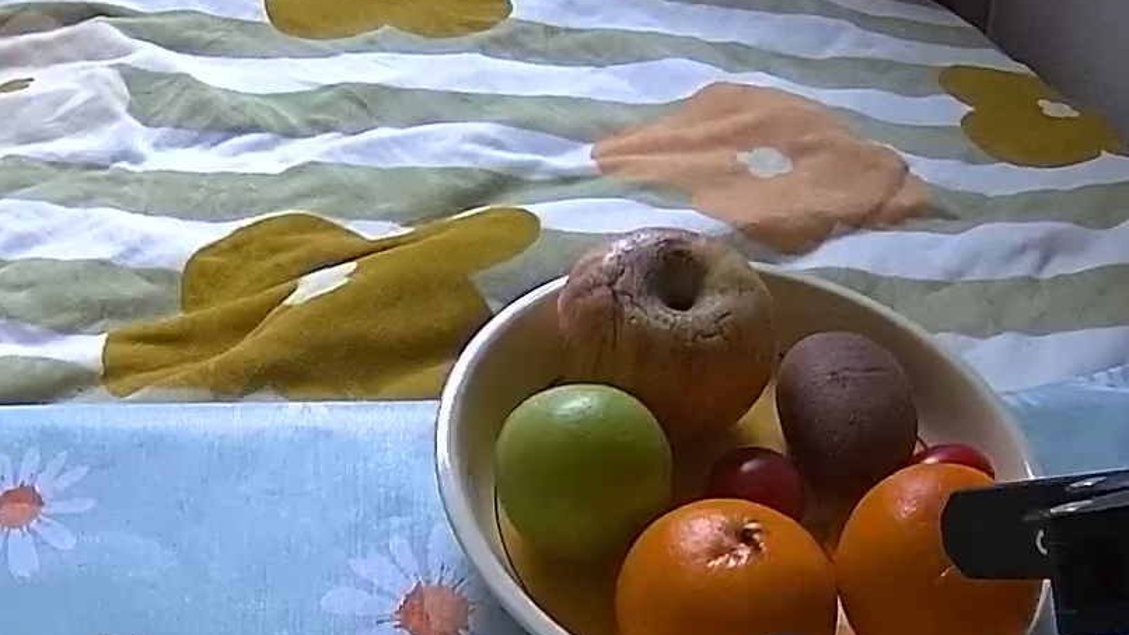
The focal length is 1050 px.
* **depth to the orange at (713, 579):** 10 inches.
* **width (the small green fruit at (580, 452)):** 2 inches.
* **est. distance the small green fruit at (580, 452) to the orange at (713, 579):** 2 inches.
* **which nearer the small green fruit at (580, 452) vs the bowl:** The small green fruit.
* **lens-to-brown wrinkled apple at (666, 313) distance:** 12 inches.
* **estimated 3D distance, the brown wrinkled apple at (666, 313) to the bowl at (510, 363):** 2 inches.
